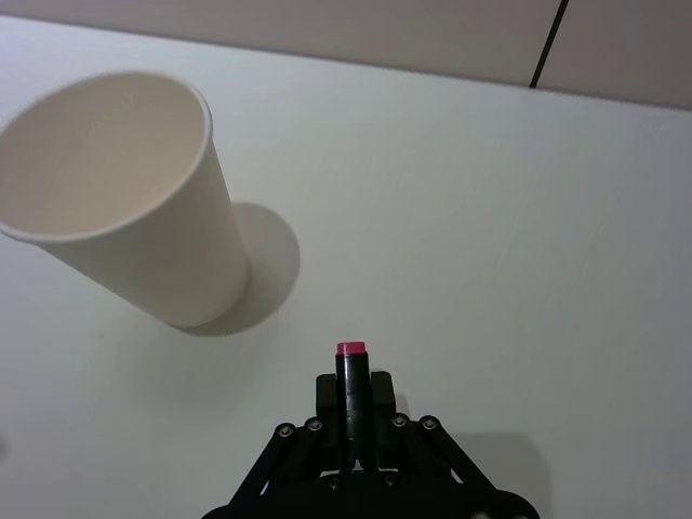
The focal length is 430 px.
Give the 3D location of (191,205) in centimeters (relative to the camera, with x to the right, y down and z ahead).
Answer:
(-5.8, -2.1, 16.3)

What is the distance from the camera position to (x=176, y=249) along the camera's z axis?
0.175 m

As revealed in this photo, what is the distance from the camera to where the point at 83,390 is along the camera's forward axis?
0.766 ft

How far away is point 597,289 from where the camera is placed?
249mm

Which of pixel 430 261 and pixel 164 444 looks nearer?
pixel 164 444

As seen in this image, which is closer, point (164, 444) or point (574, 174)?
point (164, 444)

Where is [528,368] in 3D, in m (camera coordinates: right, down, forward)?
(0.100, 0.058, 0.229)

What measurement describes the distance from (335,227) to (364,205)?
0.026 metres

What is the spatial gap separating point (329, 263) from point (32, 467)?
189 millimetres

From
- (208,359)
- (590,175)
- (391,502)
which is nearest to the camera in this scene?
(391,502)

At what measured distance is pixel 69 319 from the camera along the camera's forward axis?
0.255 m

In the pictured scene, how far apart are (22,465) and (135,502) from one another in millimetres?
66

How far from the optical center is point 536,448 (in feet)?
0.688

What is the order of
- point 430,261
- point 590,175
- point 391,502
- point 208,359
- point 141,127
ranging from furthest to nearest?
1. point 590,175
2. point 430,261
3. point 208,359
4. point 141,127
5. point 391,502

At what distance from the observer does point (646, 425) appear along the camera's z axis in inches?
8.38

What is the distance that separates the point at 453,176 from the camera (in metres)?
0.295

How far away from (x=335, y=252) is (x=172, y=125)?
11.7cm

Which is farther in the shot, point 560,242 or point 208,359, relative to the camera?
point 560,242

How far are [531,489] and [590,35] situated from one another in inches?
11.30

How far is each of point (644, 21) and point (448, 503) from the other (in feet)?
1.038

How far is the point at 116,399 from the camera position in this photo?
230mm

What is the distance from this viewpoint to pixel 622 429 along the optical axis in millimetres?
212

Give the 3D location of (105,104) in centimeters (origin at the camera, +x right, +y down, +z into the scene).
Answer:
(-10.8, -7.1, 19.2)
